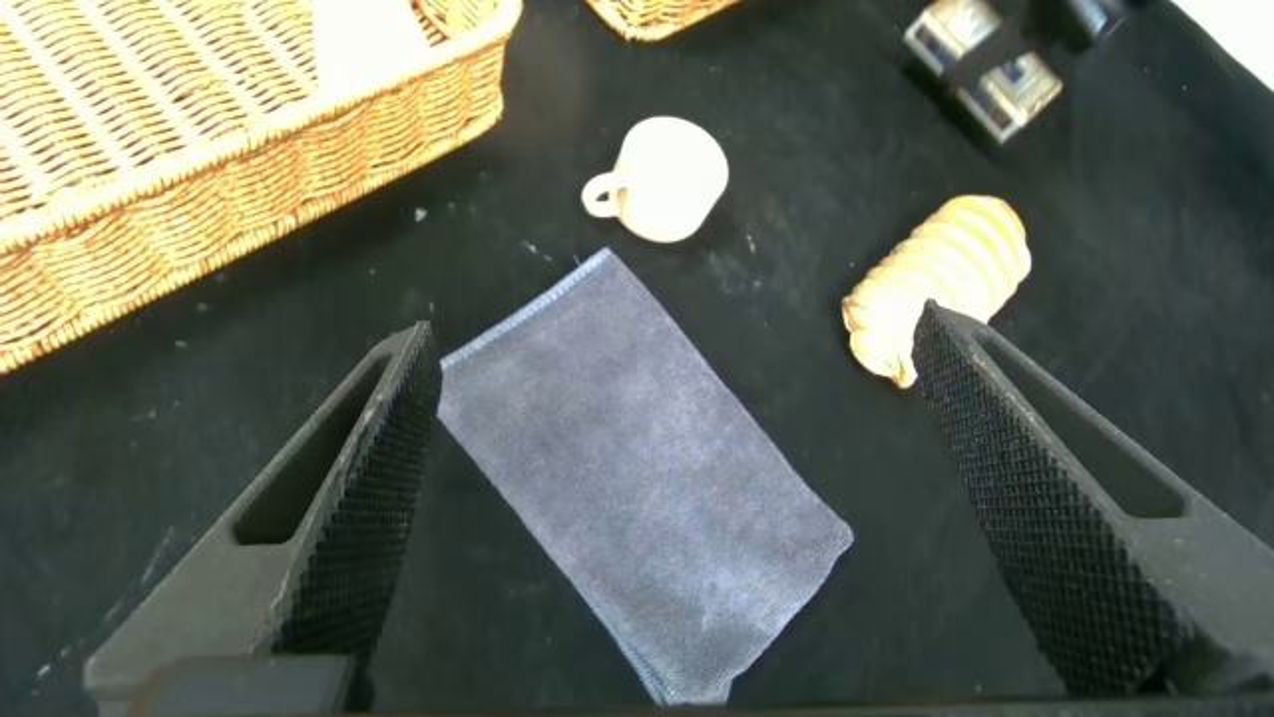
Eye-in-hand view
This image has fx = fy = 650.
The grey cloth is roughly 4.4 in across.
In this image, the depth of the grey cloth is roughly 10.7 in.
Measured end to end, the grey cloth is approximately 7.0 in.
